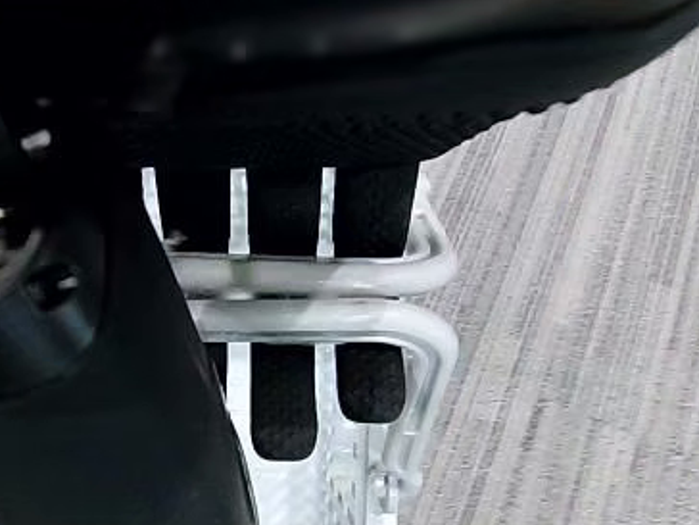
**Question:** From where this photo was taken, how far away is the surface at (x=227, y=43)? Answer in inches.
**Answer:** Maybe 2.1 in.

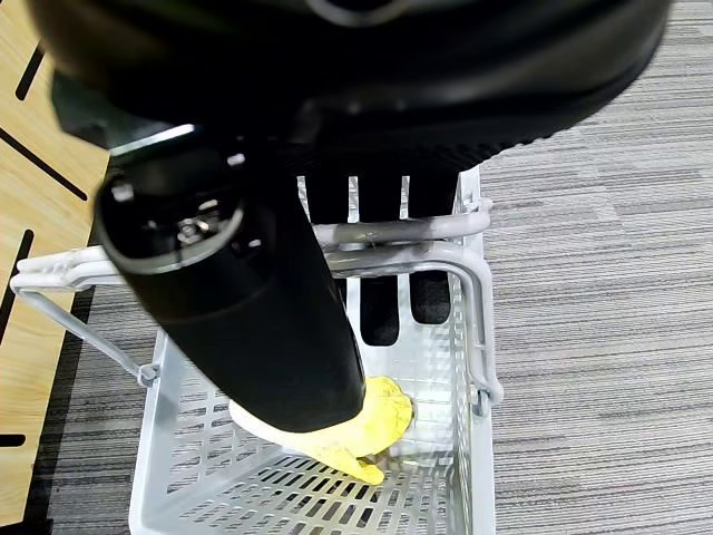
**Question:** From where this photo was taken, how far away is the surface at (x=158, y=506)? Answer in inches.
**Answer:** Maybe 11.0 in.

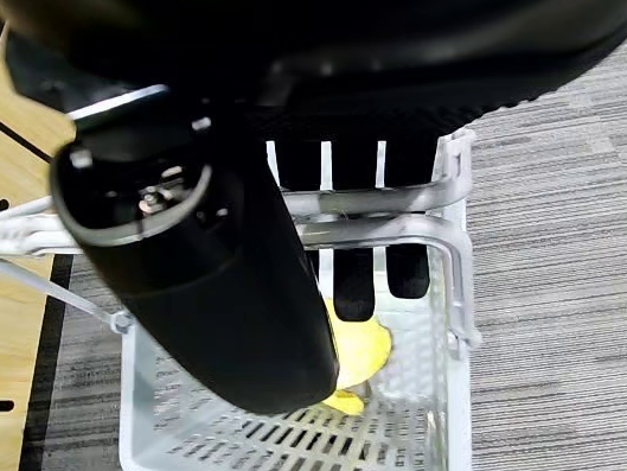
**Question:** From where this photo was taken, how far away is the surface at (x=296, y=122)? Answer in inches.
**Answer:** Maybe 2.5 in.

